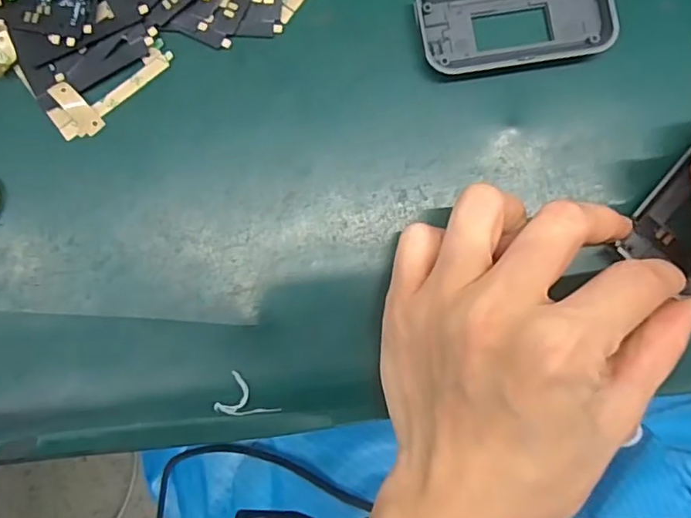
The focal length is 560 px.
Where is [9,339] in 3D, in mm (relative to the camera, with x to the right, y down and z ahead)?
(-136, 32, 218)

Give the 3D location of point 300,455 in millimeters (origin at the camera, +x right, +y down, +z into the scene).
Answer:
(-30, 122, 360)

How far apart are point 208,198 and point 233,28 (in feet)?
0.234

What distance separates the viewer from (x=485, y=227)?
18.9cm

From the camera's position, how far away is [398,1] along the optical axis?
0.227 metres

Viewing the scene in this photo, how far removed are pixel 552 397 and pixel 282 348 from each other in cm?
9.7

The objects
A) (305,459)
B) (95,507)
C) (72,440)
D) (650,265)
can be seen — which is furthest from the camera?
(95,507)

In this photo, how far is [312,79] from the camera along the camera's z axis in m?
0.225

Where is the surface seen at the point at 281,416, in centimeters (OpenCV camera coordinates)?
(-2.6, 6.1, 22.1)

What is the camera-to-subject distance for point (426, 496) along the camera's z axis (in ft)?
0.649

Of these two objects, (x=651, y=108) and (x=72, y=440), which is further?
(x=651, y=108)

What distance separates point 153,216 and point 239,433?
0.091 meters

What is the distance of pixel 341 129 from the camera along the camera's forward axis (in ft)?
0.738

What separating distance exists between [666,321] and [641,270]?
3.5 centimetres

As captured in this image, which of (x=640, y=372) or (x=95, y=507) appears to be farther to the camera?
(x=95, y=507)

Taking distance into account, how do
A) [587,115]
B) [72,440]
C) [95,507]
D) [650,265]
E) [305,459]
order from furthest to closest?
1. [95,507]
2. [305,459]
3. [587,115]
4. [72,440]
5. [650,265]

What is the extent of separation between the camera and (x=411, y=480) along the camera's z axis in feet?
0.672

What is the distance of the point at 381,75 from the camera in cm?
22.6

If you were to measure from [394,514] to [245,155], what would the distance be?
0.470 ft

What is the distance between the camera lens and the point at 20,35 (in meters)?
0.216

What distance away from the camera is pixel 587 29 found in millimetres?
230

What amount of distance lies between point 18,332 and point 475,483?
179mm
